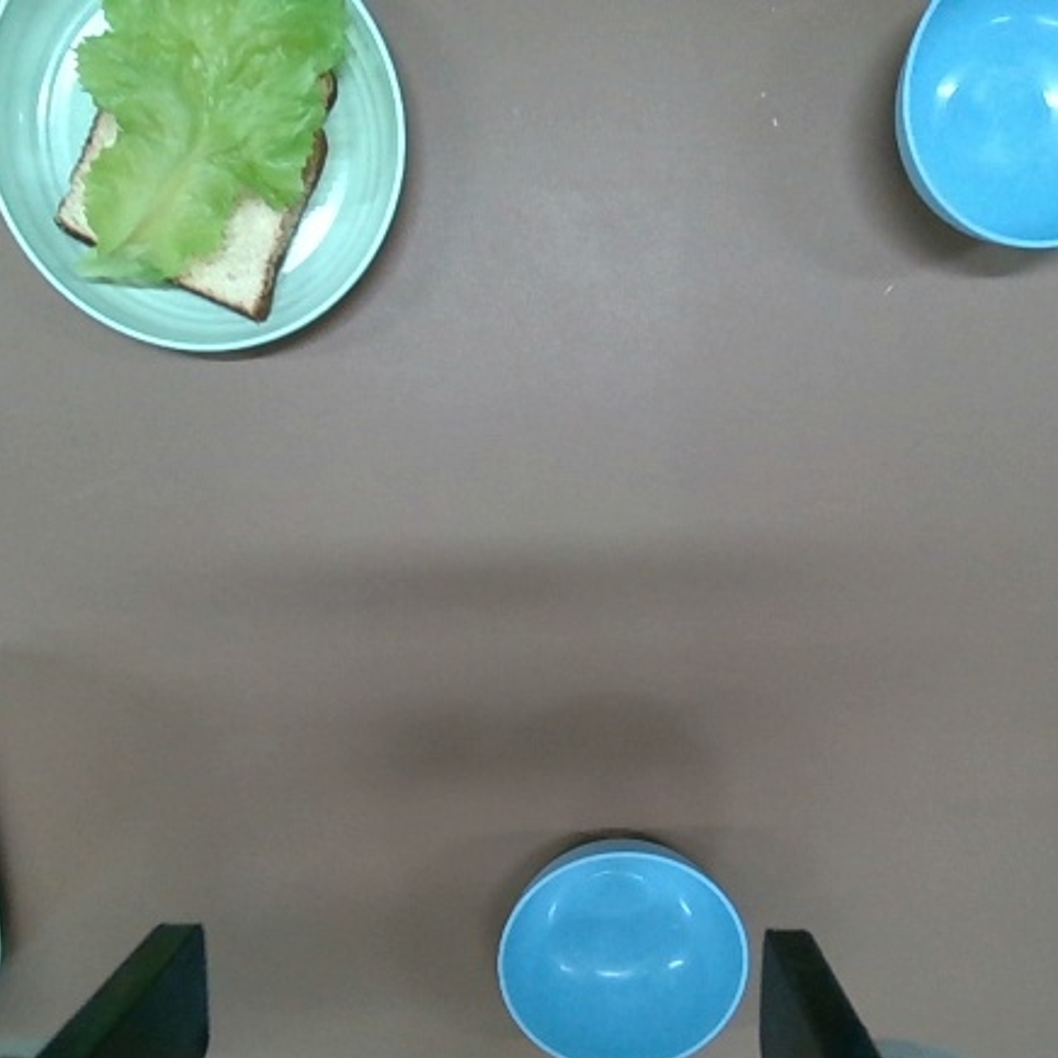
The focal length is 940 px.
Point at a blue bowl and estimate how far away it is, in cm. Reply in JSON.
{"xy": [624, 957], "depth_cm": 54.9}
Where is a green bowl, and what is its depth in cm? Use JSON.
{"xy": [32, 103], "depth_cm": 44.4}
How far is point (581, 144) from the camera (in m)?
0.463
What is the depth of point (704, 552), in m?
0.509
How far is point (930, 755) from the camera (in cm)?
53.7
